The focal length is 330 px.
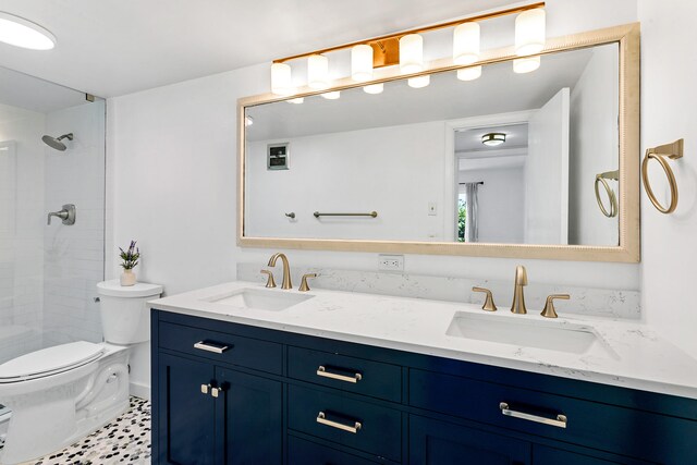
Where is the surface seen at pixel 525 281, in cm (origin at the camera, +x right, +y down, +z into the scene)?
(68, 19, 128)

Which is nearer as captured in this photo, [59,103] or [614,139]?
[614,139]

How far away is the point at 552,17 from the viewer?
1364 millimetres

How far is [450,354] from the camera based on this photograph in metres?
0.97

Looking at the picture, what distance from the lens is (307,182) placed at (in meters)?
1.84

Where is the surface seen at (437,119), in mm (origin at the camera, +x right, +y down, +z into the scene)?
(417, -532, 1573)

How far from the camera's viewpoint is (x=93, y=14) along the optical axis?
1511mm

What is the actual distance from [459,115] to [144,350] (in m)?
2.54

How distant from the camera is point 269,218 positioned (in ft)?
6.40

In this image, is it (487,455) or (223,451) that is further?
(223,451)

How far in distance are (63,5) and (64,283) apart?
2.01 m

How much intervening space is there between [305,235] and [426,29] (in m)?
1.16

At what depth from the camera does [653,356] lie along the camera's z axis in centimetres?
92

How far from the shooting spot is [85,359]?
6.29 ft

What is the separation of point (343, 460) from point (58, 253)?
2691mm

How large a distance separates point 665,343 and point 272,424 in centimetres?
132

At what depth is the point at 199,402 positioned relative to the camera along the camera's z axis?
4.62ft

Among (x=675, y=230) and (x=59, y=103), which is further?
(x=59, y=103)

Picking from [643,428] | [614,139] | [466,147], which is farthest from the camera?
[466,147]

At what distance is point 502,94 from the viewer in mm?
1452

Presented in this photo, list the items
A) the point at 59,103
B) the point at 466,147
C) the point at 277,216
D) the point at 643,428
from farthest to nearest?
the point at 59,103 → the point at 277,216 → the point at 466,147 → the point at 643,428

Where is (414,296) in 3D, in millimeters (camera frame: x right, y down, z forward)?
(313, 306, 1593)

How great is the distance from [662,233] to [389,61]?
128 centimetres
